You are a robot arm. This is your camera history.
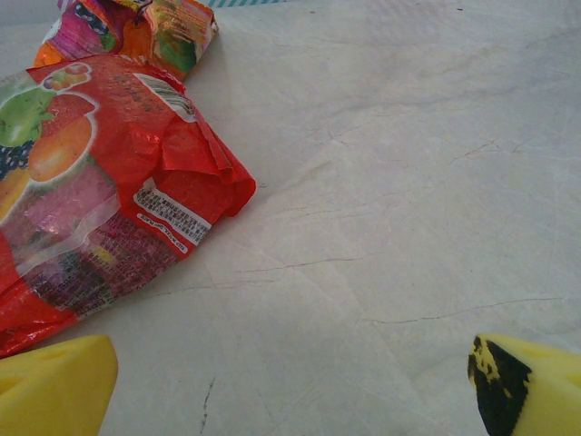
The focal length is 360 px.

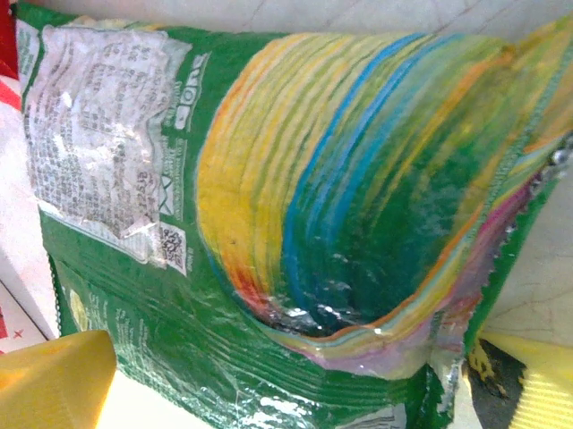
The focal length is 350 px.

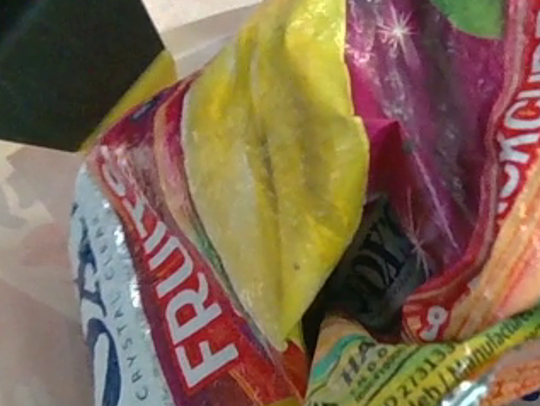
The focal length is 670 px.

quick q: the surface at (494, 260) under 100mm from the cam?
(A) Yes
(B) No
A
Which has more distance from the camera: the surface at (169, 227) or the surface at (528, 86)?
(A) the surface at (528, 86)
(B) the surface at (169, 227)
B
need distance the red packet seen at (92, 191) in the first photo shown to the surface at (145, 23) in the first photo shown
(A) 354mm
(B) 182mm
B
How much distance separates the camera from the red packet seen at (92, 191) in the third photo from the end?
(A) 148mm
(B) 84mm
A
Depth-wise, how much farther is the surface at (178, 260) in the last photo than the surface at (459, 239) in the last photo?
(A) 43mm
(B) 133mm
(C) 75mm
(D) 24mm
A
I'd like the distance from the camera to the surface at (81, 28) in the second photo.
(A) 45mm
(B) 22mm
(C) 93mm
C
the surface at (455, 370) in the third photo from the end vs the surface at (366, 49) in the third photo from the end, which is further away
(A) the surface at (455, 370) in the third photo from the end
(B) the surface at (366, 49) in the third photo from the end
B
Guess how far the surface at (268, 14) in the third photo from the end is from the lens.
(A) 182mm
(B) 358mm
B
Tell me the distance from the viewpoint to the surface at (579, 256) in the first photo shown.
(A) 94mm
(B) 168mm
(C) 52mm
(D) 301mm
B
